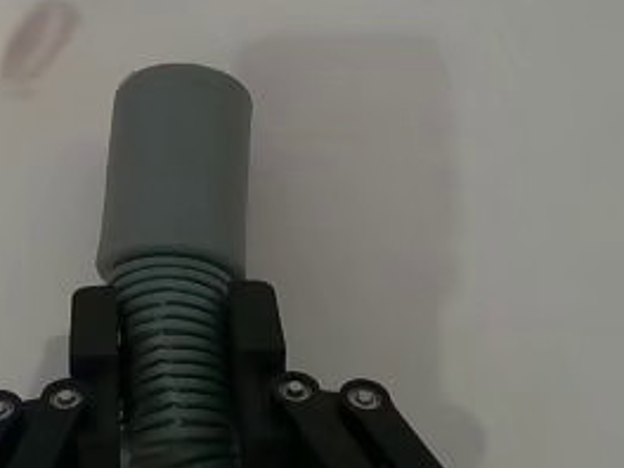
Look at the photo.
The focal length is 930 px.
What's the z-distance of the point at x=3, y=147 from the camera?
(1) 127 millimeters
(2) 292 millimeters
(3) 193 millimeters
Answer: (3) 193 millimeters
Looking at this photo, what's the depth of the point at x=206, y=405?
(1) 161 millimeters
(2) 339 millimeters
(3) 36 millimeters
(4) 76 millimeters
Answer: (1) 161 millimeters
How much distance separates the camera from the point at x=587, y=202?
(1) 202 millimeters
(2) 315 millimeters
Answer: (1) 202 millimeters
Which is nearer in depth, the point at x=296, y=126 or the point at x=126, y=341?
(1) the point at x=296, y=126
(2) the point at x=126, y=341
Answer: (2) the point at x=126, y=341
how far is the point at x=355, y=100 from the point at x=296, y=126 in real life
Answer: 14 millimeters
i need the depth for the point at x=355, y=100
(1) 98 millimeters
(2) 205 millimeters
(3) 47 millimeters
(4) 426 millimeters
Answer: (2) 205 millimeters
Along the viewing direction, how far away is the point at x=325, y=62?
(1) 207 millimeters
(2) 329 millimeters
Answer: (1) 207 millimeters
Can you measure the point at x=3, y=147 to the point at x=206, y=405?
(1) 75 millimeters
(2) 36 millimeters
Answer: (1) 75 millimeters
